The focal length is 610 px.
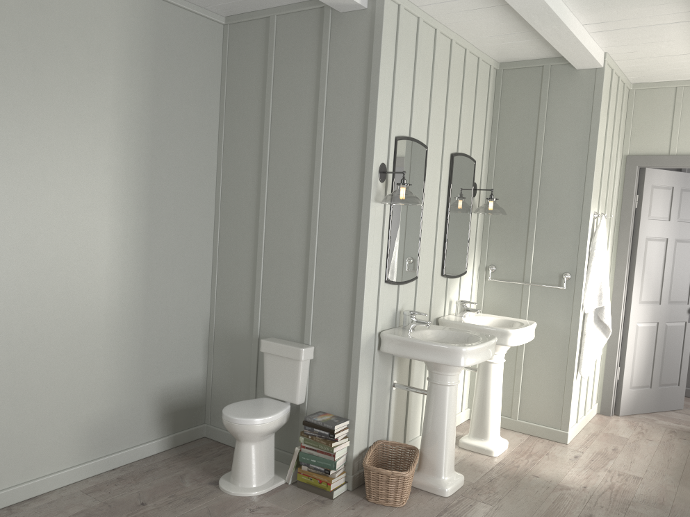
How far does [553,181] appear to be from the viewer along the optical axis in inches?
181

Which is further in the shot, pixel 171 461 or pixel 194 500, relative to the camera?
pixel 171 461

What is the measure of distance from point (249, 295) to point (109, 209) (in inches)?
40.3

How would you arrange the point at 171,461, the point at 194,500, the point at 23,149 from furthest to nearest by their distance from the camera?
the point at 171,461 > the point at 194,500 > the point at 23,149

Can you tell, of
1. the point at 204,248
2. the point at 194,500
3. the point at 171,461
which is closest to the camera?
the point at 194,500

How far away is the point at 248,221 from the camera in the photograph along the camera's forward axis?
3.86 metres

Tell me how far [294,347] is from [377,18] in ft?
6.13

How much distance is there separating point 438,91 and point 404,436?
2235 mm

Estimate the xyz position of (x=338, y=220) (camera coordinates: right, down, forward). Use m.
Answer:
(-0.04, -0.22, 3.50)

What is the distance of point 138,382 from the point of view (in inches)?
141

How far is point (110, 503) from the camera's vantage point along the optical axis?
121 inches

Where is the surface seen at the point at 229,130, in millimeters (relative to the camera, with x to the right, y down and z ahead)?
(-744, -825, 3932)

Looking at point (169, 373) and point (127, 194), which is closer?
point (127, 194)

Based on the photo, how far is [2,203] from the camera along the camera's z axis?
111 inches

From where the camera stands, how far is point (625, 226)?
528 cm

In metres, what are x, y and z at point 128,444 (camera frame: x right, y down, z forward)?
(-1.29, 1.11, 3.57)

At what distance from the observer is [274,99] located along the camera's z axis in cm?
373

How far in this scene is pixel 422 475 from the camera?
3.62 meters

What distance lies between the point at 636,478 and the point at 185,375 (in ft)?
9.73

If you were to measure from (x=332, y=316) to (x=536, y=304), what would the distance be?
6.16 ft

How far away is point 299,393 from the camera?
3.55m

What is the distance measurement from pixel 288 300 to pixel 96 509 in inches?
60.3

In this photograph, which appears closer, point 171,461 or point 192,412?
point 171,461
